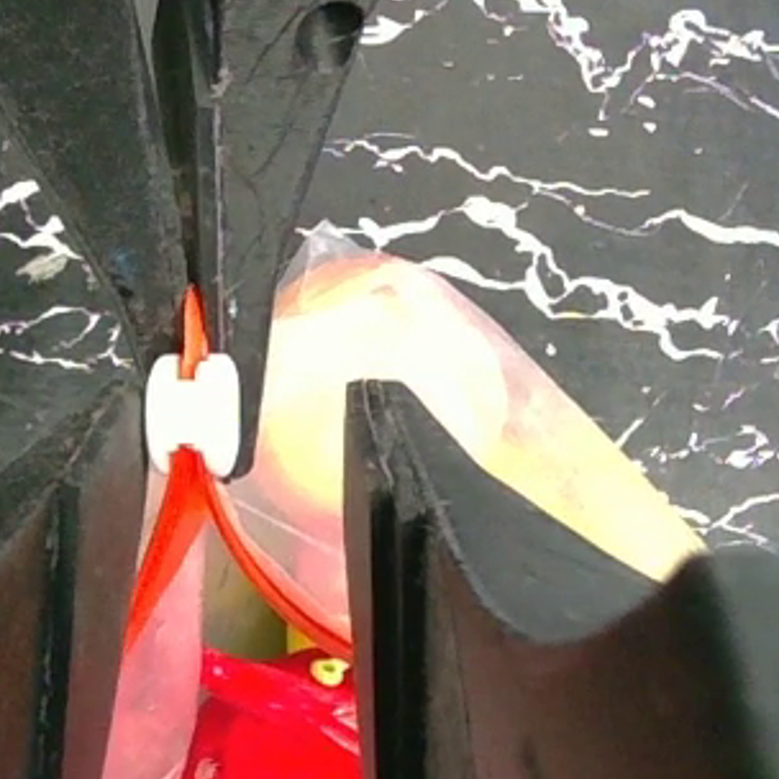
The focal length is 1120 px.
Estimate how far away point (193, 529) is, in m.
0.152
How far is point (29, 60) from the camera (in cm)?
11.5
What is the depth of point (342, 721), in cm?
32.7
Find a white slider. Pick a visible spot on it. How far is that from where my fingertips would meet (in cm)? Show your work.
Where the fingertips would meet: at (242, 398), depth ~ 14.9 cm
White slider: at (193, 406), depth ~ 14.5 cm
Ahead = object depth - fingertip depth = 14.5 - 14.9 = -0.4 cm
Right of the fingertips ~ -0.6 cm
Down from the fingertips ~ 0.1 cm
Distance = sqrt(ahead**2 + right**2 + down**2) = sqrt((-0.4)**2 + (-0.6)**2 + 0.1**2) = 0.7 cm
